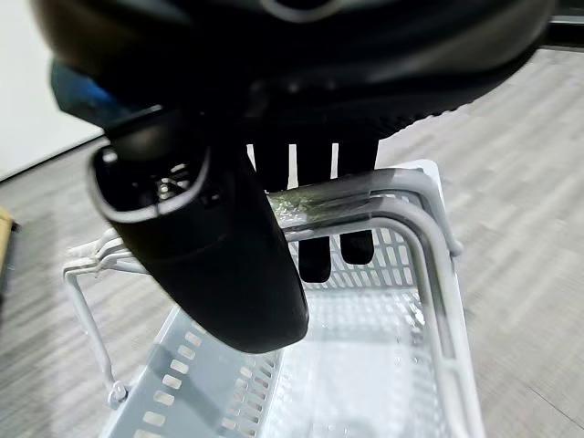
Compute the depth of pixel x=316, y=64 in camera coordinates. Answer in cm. 5
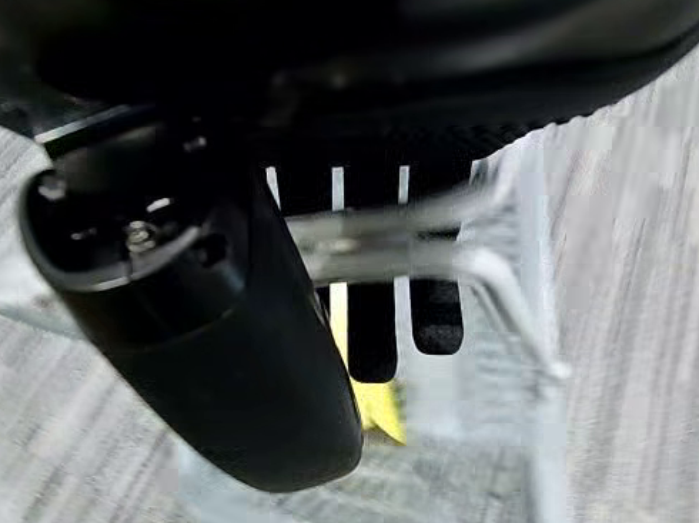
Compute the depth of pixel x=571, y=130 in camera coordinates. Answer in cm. 83
